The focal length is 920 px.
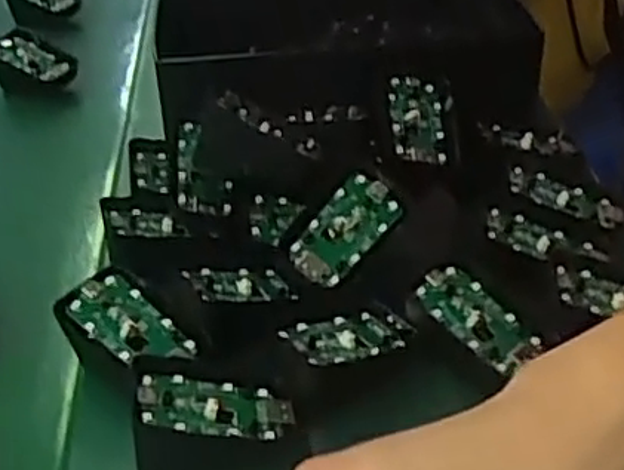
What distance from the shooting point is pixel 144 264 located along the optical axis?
44.6 cm

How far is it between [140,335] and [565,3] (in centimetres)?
75.0

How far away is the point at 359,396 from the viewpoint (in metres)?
0.396

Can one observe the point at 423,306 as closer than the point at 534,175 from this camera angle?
Yes

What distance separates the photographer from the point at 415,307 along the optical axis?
0.424 m

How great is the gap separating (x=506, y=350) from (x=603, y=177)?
0.870 m

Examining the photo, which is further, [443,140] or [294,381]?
[443,140]

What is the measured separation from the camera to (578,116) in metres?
1.149

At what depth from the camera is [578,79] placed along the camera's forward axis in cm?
110.2

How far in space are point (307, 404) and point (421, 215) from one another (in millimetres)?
126

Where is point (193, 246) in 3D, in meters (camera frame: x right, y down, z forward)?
(-0.060, 0.006, 0.463)

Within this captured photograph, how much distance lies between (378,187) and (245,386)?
12.9cm

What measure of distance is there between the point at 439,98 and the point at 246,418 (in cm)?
23.6

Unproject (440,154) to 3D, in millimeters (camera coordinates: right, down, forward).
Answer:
(71, -44, 506)

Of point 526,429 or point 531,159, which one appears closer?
point 526,429

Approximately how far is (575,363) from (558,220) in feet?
0.721

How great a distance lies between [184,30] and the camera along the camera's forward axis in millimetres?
660

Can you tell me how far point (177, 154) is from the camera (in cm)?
49.3

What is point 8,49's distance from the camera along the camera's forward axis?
27.17 inches

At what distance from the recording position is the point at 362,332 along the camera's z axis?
16.69 inches

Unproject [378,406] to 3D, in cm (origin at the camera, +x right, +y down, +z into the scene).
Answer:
(2.9, 7.4, 39.5)

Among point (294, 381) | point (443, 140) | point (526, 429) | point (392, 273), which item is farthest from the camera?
point (443, 140)

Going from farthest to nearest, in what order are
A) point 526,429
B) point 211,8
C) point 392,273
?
point 211,8, point 392,273, point 526,429
